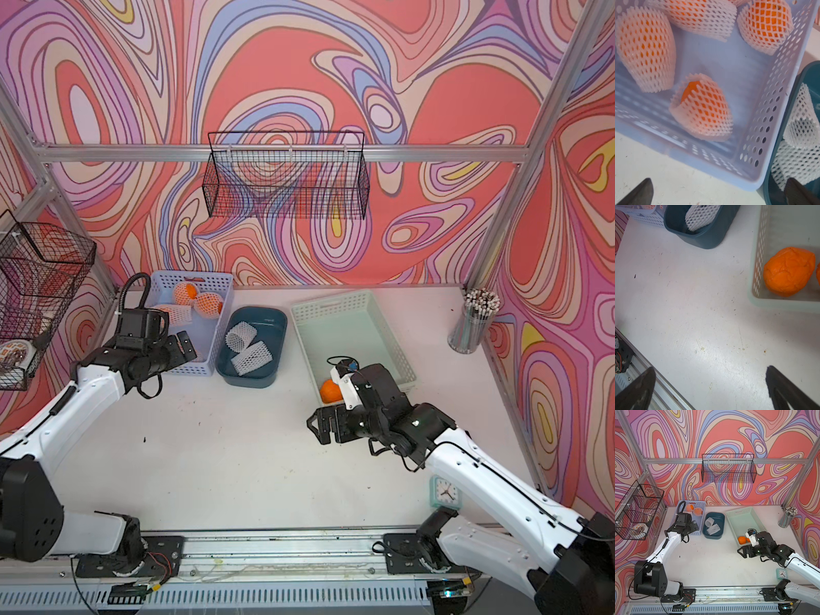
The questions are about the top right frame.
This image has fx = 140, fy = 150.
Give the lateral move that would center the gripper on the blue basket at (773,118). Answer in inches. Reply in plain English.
Lining my fingers up with the blue basket at (773,118) takes a sideways move of 2.9 in to the right.
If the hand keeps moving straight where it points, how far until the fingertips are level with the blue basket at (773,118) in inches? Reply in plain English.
The forward offset of the blue basket at (773,118) from the gripper's fingertips along the gripper's pointing direction is 3.8 in.
